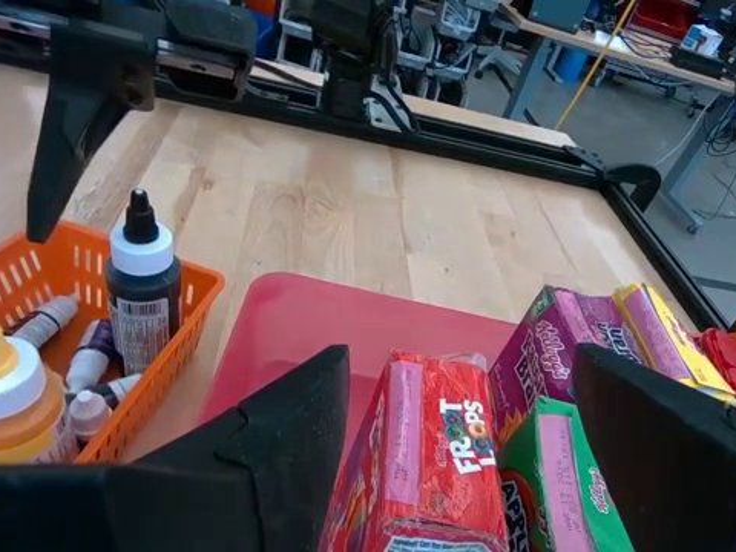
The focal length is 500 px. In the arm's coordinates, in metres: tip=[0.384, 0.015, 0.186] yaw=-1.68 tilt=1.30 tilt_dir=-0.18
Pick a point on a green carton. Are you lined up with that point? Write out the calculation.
Green carton: at (560, 511)
Going straight down, the gripper lands at: (392, 515)
Gap right in the picture ≈ 0.058 m
Gap up in the picture ≈ 0.010 m
Picture right, in the arm's axes = (cos(yaw), sin(yaw)) = (cos(-1.68), sin(-1.68)) = (-0.109, -0.994)
Picture up, in the arm's axes = (-sin(yaw), cos(yaw)) = (0.994, -0.109)
Move = gap right * picture right + gap up * picture up = 0.058 * (-0.109, -0.994) + 0.010 * (0.994, -0.109) = (0.004, -0.059) m
New position = tip + move = (0.384, 0.015) + (0.004, -0.059) = (0.388, -0.044) m
Length of the move = sqrt(0.004^2 + (-0.059)^2) = 0.059 m
Lined up (within 0.02 m)? 0.059 >= 0.02, so no
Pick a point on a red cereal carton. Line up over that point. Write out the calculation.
Red cereal carton: at (417, 485)
Going straight down, the gripper lands at: (392, 515)
Gap right in the picture ≈ 0.008 m
Gap up in the picture ≈ 0.010 m
Picture right, in the arm's axes = (cos(yaw), sin(yaw)) = (cos(-1.68), sin(-1.68)) = (-0.109, -0.994)
Picture up, in the arm's axes = (-sin(yaw), cos(yaw)) = (0.994, -0.109)
Move = gap right * picture right + gap up * picture up = 0.008 * (-0.109, -0.994) + 0.010 * (0.994, -0.109) = (0.009, -0.009) m
New position = tip + move = (0.384, 0.015) + (0.009, -0.009) = (0.393, 0.006) m
Length of the move = sqrt(0.009^2 + (-0.009)^2) = 0.013 m
Lined up already (within 0.02 m)? 0.013 < 0.02, so yes
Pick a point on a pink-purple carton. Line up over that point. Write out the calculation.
Pink-purple carton: at (571, 319)
Going straight down, the gripper lands at: (392, 515)
Gap right in the picture ≈ 0.085 m
Gap up in the picture ≈ 0.106 m
Picture right, in the arm's axes = (cos(yaw), sin(yaw)) = (cos(-1.68), sin(-1.68)) = (-0.109, -0.994)
Picture up, in the arm's axes = (-sin(yaw), cos(yaw)) = (0.994, -0.109)
Move = gap right * picture right + gap up * picture up = 0.085 * (-0.109, -0.994) + 0.106 * (0.994, -0.109) = (0.096, -0.096) m
New position = tip + move = (0.384, 0.015) + (0.096, -0.096) = (0.480, -0.081) m
Length of the move = sqrt(0.096^2 + (-0.096)^2) = 0.136 m
Lined up already (within 0.02 m)? 0.136 >= 0.02, so no
